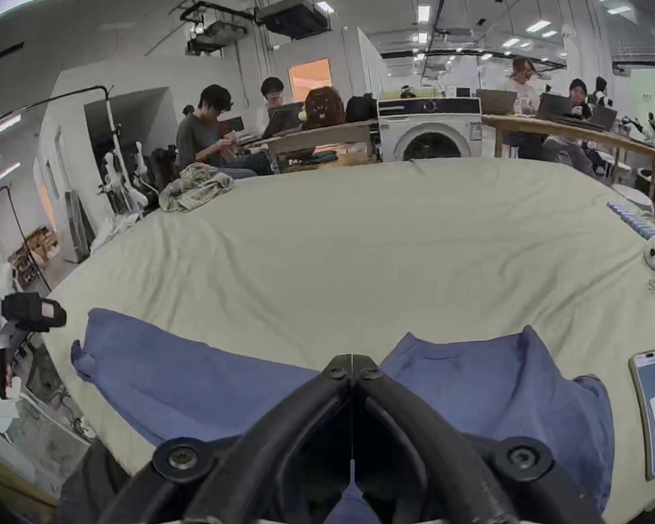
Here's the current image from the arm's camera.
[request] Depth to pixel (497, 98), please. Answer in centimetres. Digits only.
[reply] 111.1
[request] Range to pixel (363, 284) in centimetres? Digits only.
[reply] 32.6
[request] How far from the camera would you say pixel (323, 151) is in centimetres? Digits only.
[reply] 203.2
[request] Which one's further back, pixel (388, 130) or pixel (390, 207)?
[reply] pixel (388, 130)
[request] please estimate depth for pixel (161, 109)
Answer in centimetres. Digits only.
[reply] 359.1
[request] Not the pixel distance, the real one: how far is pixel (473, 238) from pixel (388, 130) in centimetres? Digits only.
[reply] 109.8
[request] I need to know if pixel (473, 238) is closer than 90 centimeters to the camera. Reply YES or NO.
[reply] YES
